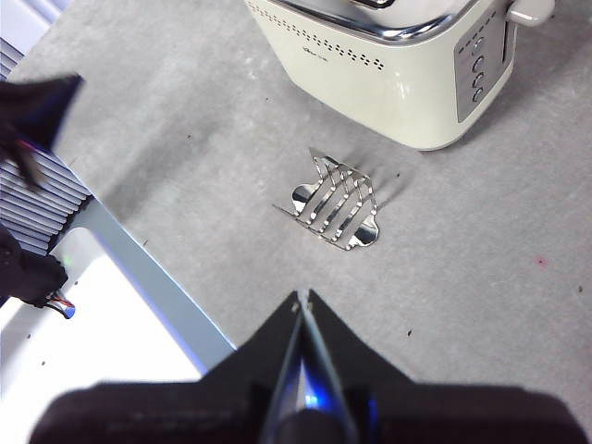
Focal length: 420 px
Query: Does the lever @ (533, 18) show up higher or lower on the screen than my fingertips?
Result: Higher
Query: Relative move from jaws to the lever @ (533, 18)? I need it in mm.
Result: Right by 168 mm, up by 100 mm, forward by 235 mm
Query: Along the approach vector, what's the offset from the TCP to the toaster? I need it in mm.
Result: 230 mm
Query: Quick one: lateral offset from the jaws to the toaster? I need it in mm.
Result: Right by 83 mm
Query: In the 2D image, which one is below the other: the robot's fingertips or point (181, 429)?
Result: Point (181, 429)
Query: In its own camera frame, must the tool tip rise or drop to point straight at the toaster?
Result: Up
